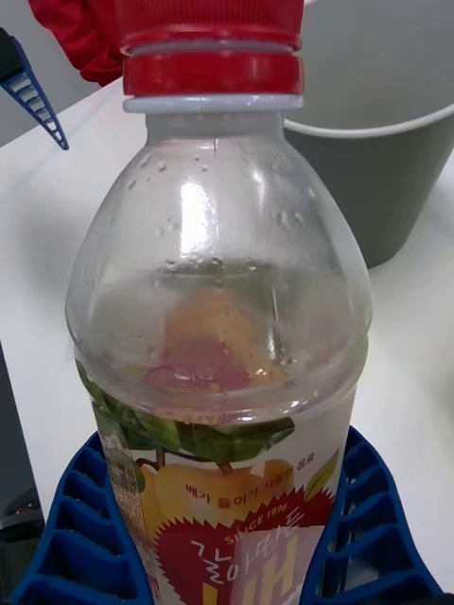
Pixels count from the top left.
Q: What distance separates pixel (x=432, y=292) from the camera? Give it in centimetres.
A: 43.5 cm, roughly.
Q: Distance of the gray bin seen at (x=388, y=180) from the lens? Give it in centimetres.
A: That's 30.5 cm.
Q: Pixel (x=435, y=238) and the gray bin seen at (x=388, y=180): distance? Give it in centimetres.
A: Estimated: 20.9 cm.
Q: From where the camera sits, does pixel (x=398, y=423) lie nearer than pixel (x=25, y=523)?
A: Yep.
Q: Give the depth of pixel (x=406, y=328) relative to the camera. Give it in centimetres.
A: Around 42.3 cm.
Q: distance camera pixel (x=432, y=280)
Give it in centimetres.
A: It's roughly 44.2 cm from the lens.
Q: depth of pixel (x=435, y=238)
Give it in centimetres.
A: Around 46.6 cm.
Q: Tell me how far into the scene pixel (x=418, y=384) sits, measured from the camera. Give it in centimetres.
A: The camera is 39.2 cm from pixel (x=418, y=384).
